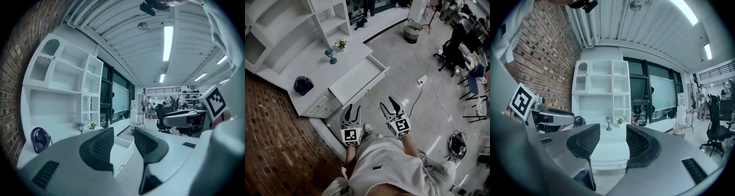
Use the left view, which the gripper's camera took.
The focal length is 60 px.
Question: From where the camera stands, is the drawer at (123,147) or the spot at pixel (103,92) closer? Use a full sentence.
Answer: Of the drawer at (123,147) and the spot at pixel (103,92), the lower depth value goes to the drawer at (123,147).

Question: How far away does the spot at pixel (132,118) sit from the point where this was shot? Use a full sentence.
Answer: Measured from the camera, the spot at pixel (132,118) is 271.2 centimetres away.

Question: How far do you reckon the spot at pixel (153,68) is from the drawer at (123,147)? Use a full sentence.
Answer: The direct distance between the spot at pixel (153,68) and the drawer at (123,147) works out to 325.0 centimetres.

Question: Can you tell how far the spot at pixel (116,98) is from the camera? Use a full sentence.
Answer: The range from the camera to the spot at pixel (116,98) is 244.4 centimetres.

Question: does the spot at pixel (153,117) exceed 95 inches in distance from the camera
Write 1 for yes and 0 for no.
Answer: 1

